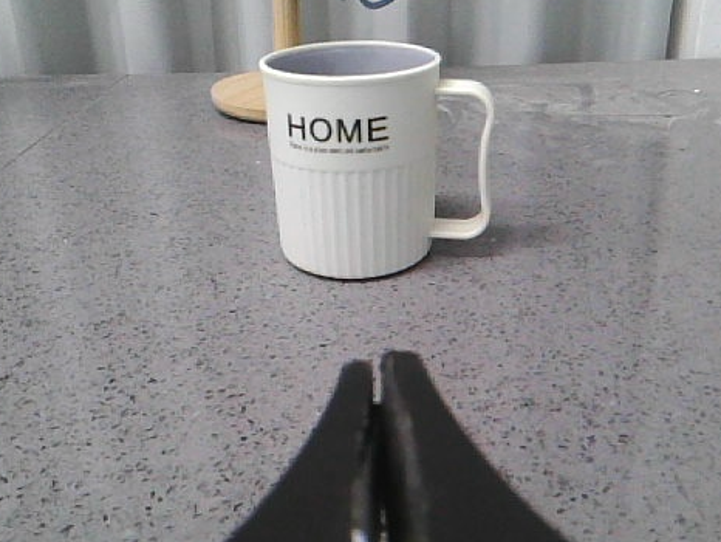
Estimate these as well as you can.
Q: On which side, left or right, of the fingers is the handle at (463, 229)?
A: right
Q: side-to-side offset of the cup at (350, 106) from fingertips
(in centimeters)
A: left 1.2
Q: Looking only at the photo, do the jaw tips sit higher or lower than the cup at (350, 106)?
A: Lower.
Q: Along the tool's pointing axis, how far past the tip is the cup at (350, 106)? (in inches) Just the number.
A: 8.5
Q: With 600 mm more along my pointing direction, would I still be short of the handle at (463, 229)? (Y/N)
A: N.
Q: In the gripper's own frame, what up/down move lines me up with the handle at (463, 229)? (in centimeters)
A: down 7.1
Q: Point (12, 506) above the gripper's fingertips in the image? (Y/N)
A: N.
